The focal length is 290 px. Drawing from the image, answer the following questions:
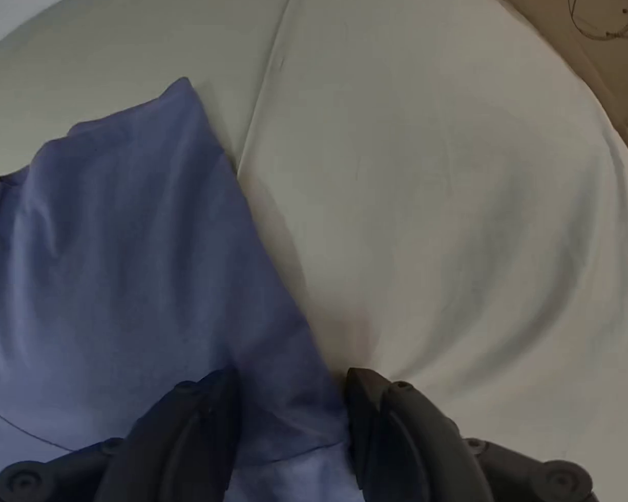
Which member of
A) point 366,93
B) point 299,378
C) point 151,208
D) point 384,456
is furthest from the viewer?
point 366,93

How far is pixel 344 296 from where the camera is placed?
111mm

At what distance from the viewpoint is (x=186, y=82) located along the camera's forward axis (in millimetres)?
147

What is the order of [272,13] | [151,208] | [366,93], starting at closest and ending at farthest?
[151,208] → [366,93] → [272,13]

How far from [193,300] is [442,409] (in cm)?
10.7

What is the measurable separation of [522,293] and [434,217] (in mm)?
57

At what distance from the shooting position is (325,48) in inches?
6.57

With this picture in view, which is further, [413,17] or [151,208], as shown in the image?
[413,17]

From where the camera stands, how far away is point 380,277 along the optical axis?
0.375ft

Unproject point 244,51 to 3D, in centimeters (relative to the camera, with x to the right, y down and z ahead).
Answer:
(-4.4, -13.6, 16.4)

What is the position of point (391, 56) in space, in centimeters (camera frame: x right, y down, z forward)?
(5.5, -13.3, 16.8)

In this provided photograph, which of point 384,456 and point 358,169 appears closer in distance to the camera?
point 384,456

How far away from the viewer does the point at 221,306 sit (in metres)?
0.106

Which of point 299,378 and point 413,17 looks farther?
point 413,17

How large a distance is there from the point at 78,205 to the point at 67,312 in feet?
0.203

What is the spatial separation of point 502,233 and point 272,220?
4.34 inches

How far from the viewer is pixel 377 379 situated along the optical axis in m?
0.102

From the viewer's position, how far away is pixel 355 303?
110mm

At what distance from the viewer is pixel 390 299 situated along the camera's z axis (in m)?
0.112

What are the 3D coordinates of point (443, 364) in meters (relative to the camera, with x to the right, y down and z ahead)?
(0.052, 0.045, 0.103)

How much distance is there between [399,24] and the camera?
0.188 metres

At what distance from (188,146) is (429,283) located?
12.7cm
